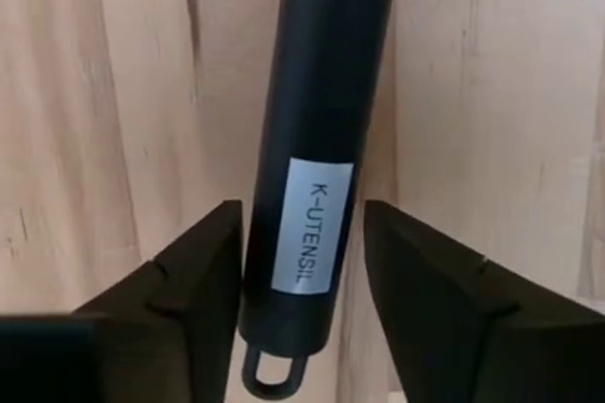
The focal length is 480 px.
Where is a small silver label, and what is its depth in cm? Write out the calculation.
Position in the image: (318, 180)
Opposite edges: (301, 293), (321, 164)
Span in the image = sqrt((321 - 301)^2 + (293 - 164)^2) = 131 px
Physical span ≈ 2.6 cm
Depth = focal length * physical span / span in the image = 480 * 2.6 / 131 = 9.5 cm
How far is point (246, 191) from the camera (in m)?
0.124
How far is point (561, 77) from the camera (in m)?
0.107
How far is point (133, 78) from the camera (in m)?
0.120
